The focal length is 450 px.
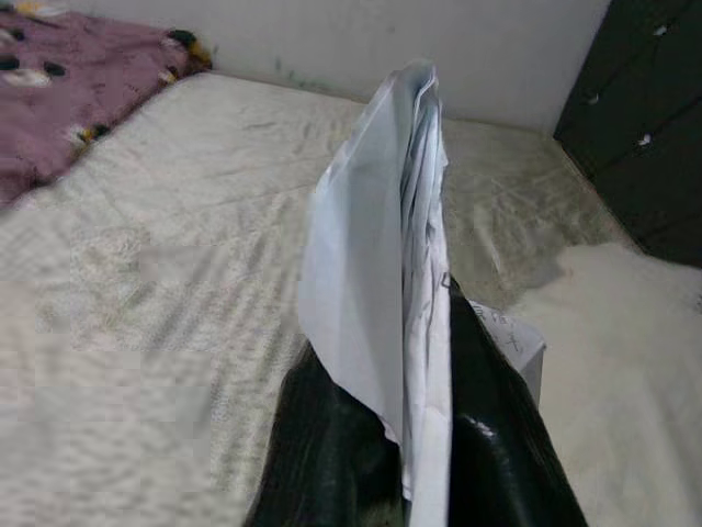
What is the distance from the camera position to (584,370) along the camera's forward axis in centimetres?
39.6

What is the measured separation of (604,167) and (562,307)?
0.685 meters

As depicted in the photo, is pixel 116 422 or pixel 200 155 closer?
pixel 116 422

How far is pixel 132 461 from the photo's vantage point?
16.92 inches

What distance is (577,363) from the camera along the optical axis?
0.403 meters

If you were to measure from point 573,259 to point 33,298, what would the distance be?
0.715 metres

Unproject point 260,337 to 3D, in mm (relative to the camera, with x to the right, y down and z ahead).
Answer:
(-113, 100, 569)

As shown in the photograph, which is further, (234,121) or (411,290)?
(234,121)

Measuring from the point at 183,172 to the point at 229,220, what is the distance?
0.175m

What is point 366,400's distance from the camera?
0.061 meters

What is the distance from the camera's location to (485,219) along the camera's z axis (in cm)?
87.9

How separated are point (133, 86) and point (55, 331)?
753 mm

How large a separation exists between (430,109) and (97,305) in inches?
23.46

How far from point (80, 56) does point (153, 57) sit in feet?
0.553

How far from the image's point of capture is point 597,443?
34.1cm

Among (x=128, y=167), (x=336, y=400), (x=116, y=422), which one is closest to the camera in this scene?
(x=336, y=400)

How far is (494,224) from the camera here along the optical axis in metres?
0.866

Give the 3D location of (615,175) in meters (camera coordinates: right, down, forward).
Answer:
(0.584, -0.184, 0.966)

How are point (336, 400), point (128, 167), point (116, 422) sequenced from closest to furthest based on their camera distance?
point (336, 400) → point (116, 422) → point (128, 167)

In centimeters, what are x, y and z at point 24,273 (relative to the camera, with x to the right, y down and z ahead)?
(-43.5, 1.9, 59.8)

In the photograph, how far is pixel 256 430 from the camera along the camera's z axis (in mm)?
471

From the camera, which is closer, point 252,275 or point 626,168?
point 252,275

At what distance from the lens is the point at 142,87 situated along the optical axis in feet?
3.545
